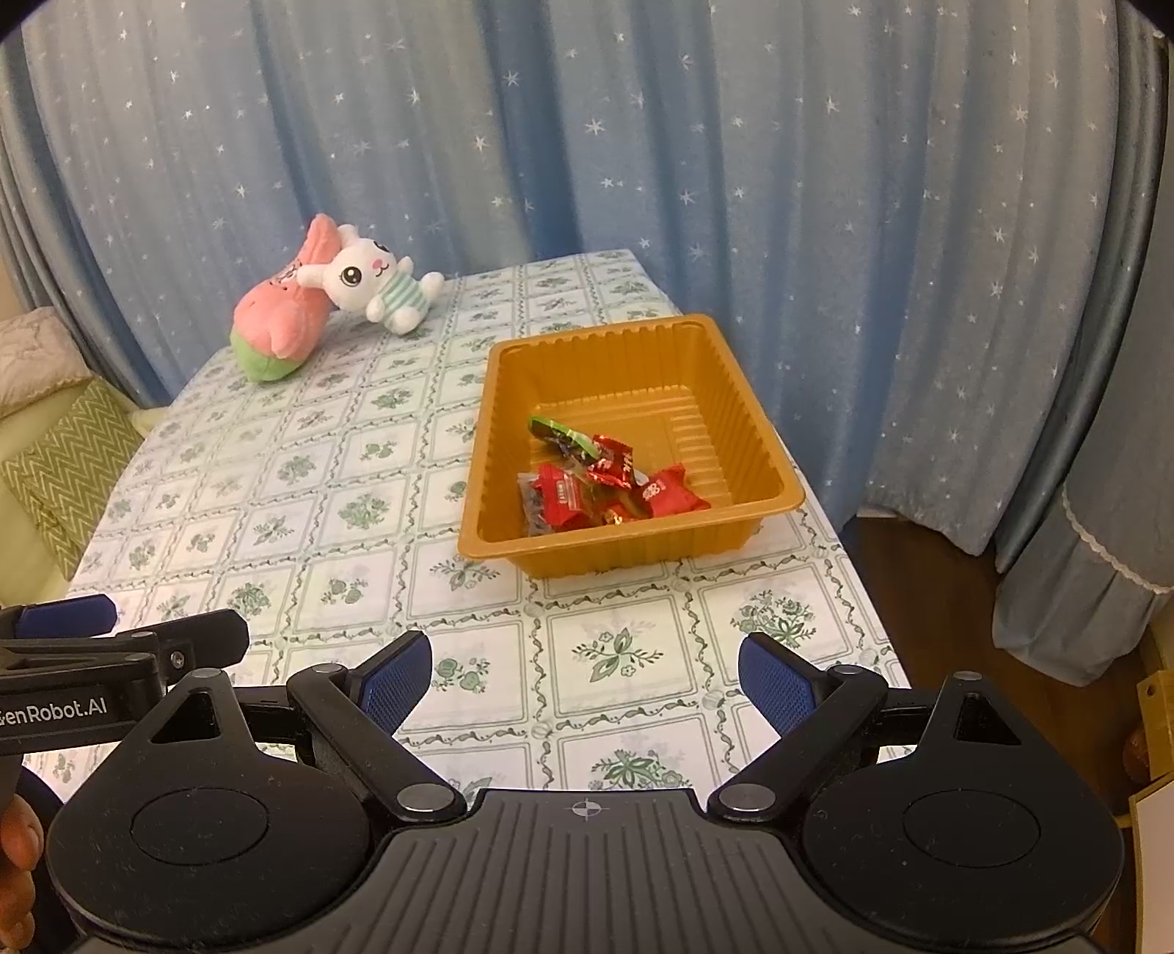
If I put my fingers on the right side of the green-edged wrapper seen at [555, 434], from the camera's view, are they between the green-edged wrapper seen at [555, 434] and the white bunny plush seen at [375, 287]?
Options: no | yes
Answer:
no
A sideways reach starts at the green-edged wrapper seen at [555, 434] and ends at the white bunny plush seen at [375, 287]. Which image direction is that, right or left?
Options: left | right
Answer:
left
To bring the camera into contact with one of the white bunny plush seen at [375, 287] or the green-edged wrapper seen at [555, 434], which needs less travel?
Options: the white bunny plush | the green-edged wrapper
Answer:
the green-edged wrapper
Assuming they are the same real size, which would fill more of this camera's frame, the white bunny plush seen at [375, 287] or the green-edged wrapper seen at [555, 434]?
Options: the white bunny plush | the green-edged wrapper
Answer:
the green-edged wrapper
